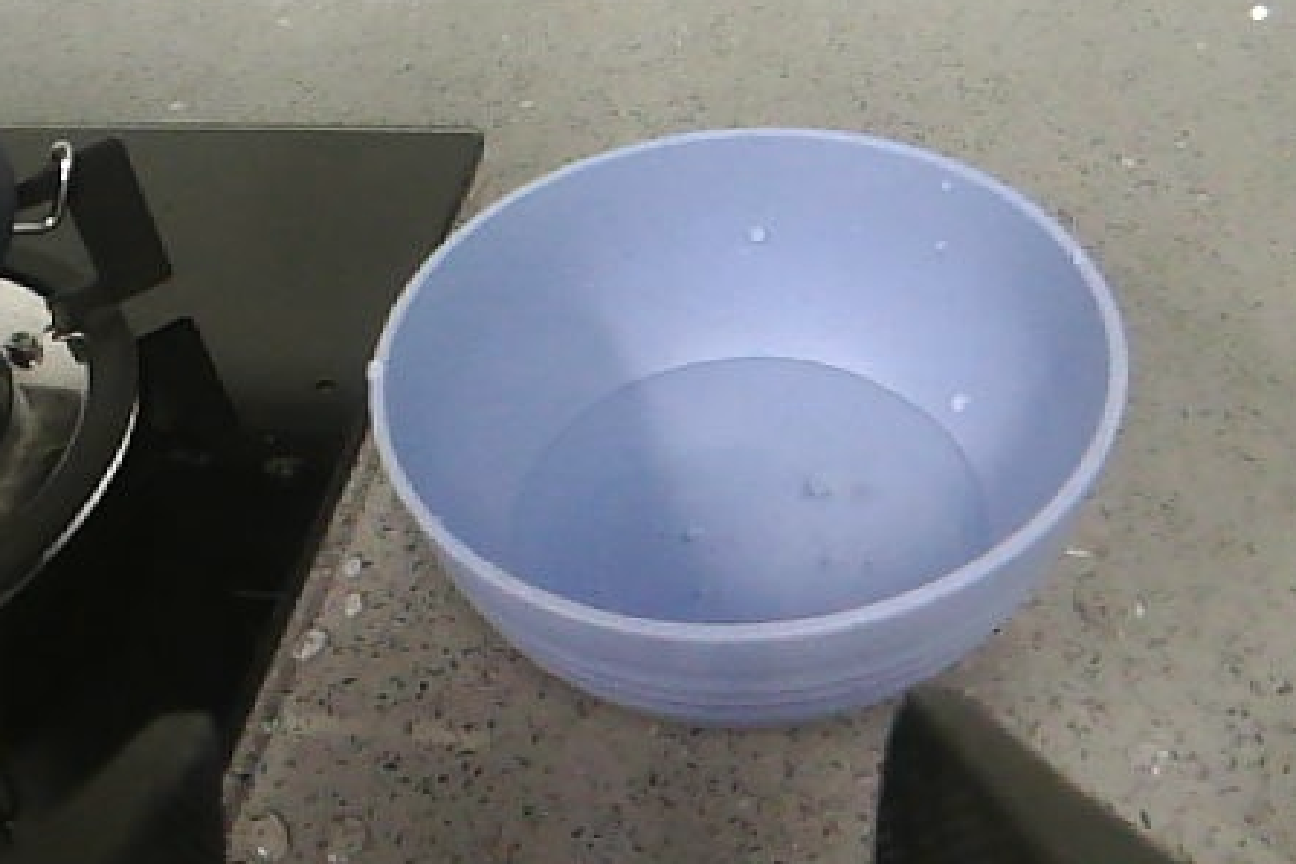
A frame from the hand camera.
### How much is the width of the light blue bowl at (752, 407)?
0.138 metres.

